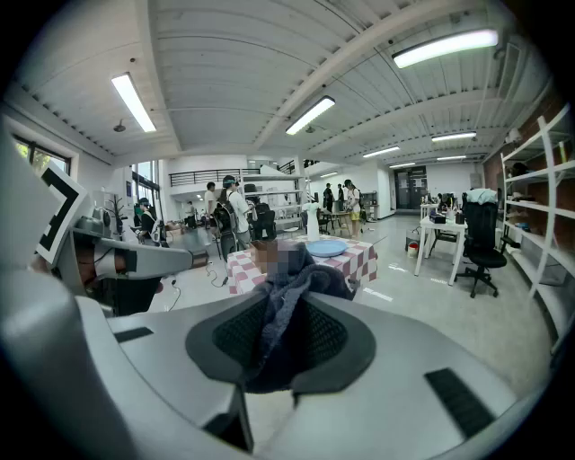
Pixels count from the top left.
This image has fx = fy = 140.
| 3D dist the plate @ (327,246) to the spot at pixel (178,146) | 3.50 meters |
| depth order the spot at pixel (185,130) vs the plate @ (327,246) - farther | the spot at pixel (185,130) |
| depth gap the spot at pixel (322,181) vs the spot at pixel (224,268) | 3.11 meters |
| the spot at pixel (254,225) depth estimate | 2.60 meters |
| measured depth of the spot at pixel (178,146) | 2.26 meters |
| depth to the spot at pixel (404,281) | 1.41 meters |
